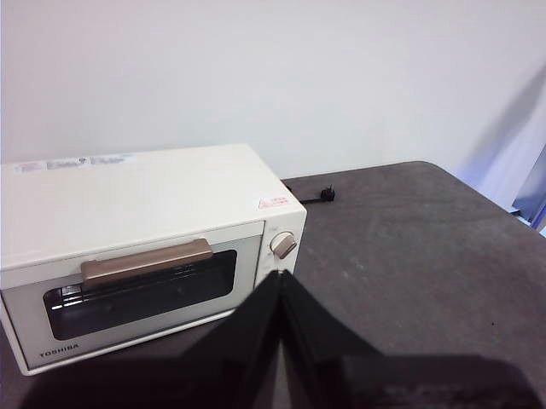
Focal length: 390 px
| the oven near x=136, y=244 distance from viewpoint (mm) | 420 |
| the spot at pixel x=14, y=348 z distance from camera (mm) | 428 |
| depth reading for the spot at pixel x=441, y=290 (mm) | 730 |
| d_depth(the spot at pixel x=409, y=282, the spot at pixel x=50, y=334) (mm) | 295 |
